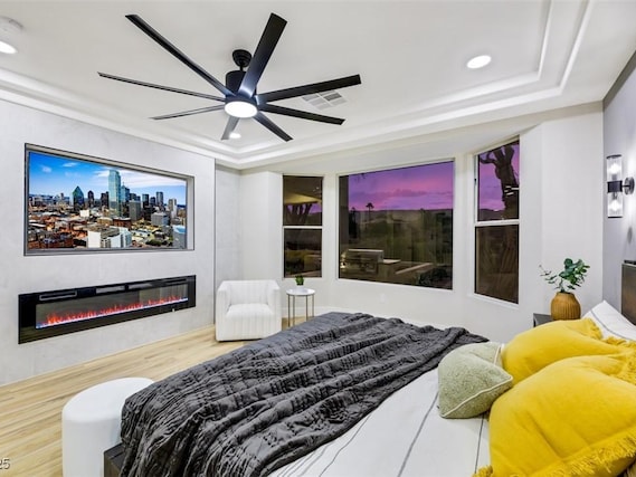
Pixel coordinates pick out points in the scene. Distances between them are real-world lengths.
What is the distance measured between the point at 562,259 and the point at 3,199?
5321 millimetres

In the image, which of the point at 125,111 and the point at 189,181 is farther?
the point at 189,181

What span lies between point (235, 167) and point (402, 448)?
505 cm

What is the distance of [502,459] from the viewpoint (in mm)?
1010

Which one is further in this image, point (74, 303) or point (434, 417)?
point (74, 303)

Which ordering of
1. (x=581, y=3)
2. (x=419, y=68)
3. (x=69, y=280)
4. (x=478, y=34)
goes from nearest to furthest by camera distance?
(x=581, y=3) → (x=478, y=34) → (x=419, y=68) → (x=69, y=280)

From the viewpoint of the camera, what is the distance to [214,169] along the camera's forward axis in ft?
16.2

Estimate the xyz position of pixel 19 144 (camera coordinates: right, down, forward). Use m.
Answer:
(-2.91, -0.91, 2.96)

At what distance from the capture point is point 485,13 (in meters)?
2.13

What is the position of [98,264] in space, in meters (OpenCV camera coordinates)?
(-2.55, 0.30, 3.57)

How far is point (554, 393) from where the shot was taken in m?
1.04

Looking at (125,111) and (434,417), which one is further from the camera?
(125,111)

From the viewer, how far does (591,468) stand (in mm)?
867

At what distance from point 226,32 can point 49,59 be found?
5.28 feet

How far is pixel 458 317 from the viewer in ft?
14.8

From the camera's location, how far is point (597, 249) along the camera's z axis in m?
3.04

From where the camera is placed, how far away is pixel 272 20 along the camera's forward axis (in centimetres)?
166

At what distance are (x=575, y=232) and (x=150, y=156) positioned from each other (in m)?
4.84

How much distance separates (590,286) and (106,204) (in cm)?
517

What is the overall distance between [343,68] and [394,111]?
110cm

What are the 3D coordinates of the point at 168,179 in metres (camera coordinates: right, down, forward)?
(-2.13, -0.84, 4.41)

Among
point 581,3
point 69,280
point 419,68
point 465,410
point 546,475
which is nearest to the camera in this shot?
point 546,475

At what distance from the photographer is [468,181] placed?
4452 mm
